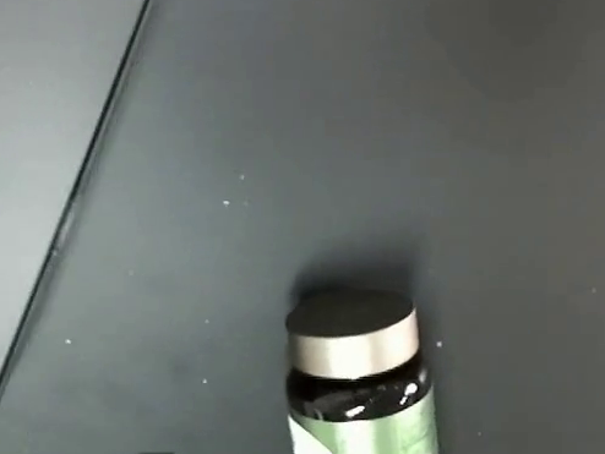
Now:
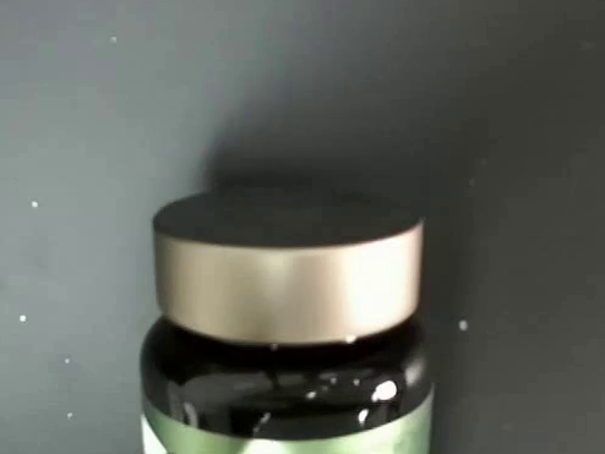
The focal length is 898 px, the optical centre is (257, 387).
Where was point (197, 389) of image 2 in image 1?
[320, 402]
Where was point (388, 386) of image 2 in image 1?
[412, 386]
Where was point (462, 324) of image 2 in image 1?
[439, 343]
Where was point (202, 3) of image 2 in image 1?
[284, 210]
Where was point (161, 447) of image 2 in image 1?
[305, 432]
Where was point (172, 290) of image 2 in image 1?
[300, 358]
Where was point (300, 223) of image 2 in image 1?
[355, 314]
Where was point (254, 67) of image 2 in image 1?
[313, 236]
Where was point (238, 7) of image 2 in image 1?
[302, 210]
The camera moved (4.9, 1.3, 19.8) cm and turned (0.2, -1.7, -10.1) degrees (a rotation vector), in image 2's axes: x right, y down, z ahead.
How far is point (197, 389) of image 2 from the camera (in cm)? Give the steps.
Match in image 1: (320, 402)
Lens distortion: small
With the camera's turn undone = (320, 402) rotated by (-0.2, 1.7, 10.1) degrees = (343, 418)
Shift in x = 343 - 197 = 146 px
Pixels from centre = 343 - 257 = 86 px
Depth = (focal length * move right - pixels from centre * move ahead) / shift = (898 * 4.9 - 86 * 19.8) / 146 = (4400.2 - 1702.8) / 146 = 2697.4 / 146 = 18.5 cm
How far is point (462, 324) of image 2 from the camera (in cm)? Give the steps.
Match in image 1: (439, 343)
Lens distortion: small
With the camera's turn undone = (439, 343) rotated by (-0.2, 1.7, 10.1) degrees = (471, 381)
Shift in y = 381 - 324 = 57 px
Pixels from centre = 381 - 387 = -6 px
Depth = (focal length * move down - pixels from centre * move ahead) / shift = (898 * 1.3 - (-6) * 19.8) / 57 = (1167.4 - (-118.8)) / 57 = 1286.2 / 57 = 22.6 cm
